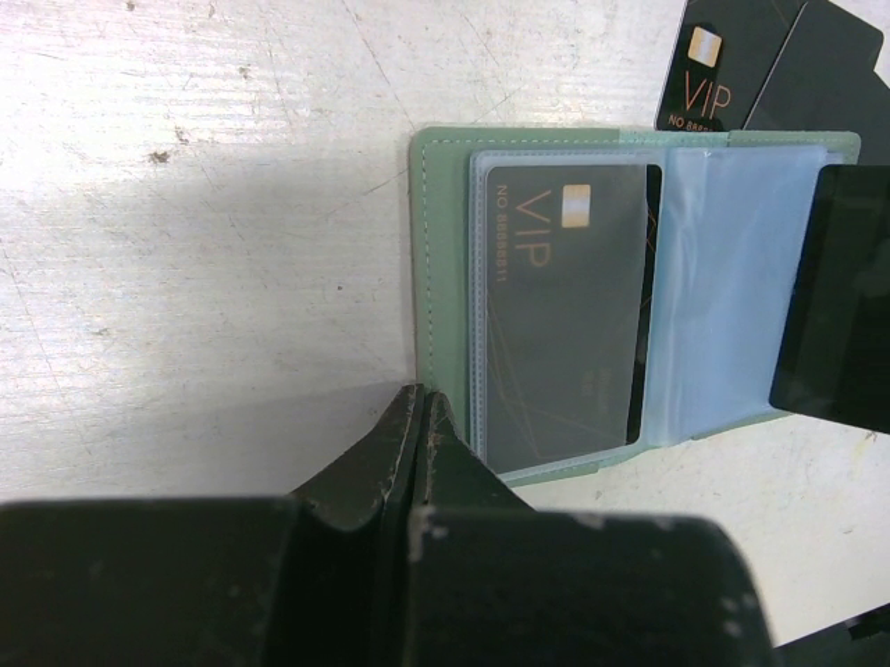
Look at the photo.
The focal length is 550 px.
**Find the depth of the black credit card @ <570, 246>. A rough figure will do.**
It's 15 cm away.

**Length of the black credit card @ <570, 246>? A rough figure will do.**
I'd put the black credit card @ <570, 246> at 8 cm.

